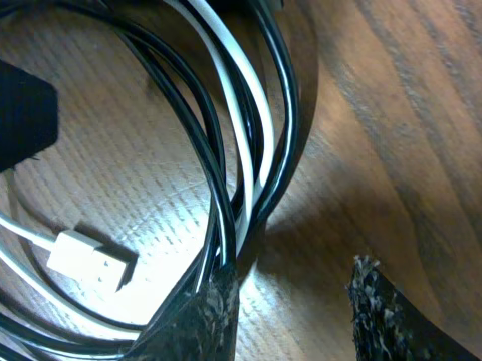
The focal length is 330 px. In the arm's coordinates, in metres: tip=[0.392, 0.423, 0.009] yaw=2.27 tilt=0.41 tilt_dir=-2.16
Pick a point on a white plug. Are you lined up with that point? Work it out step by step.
White plug: at (77, 260)
Spot straight below the gripper: (292, 284)
Offset right in the image ≈ -0.076 m
Offset up in the image ≈ 0.005 m
Image right, in the arm's axes = (cos(yaw), sin(yaw)) = (cos(2.27), sin(2.27)) = (-0.644, 0.765)
Image up, in the arm's axes = (-sin(yaw), cos(yaw)) = (-0.765, -0.644)
Move = offset right × image right + offset up × image up = -0.076 × (-0.644, 0.765) + 0.005 × (-0.765, -0.644) = (0.045, -0.061) m
Target = tip + move = (0.392, 0.423) + (0.045, -0.061) = (0.437, 0.362) m
Distance to move = √(0.045² + (-0.061)²) = 0.076 m
Lined up (within 0.02 m)? 0.076 ≥ 0.02, so no
